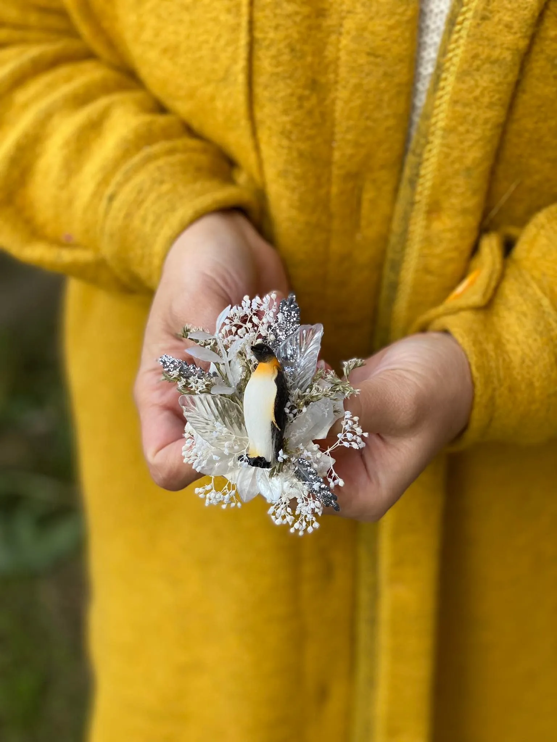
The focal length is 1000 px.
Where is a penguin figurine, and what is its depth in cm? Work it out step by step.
Pixel: (264, 408)
Endpoints: (263, 467), (266, 344)
Size in pixels = sqrt((266 - 263)**2 + (467 - 344)**2) = 123 px
Real size ~ 4.7 cm
Depth = focal length * real size / size in pixels = 1000 * 4.7 / 123 = 38.2 cm
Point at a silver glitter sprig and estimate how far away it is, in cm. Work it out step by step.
Pixel: (287, 319)
Endpoints: (277, 345), (294, 294)
Size in pixels = sqrt((294 - 277)**2 + (345 - 294)**2) = 54 px
Real size ~ 2.1 cm
Depth = focal length * real size / size in pixels = 1000 * 2.1 / 54 = 38.9 cm
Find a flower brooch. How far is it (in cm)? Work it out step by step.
Pixel: (264, 412)
Endpoints: (235, 307), (300, 534)
Size in pixels = sqrt((300 - 235)**2 + (534 - 307)**2) = 236 px
Real size ~ 9.3 cm
Depth = focal length * real size / size in pixels = 1000 * 9.3 / 236 = 39.4 cm
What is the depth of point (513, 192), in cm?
47.9
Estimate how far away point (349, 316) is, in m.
0.523
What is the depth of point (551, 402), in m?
0.452
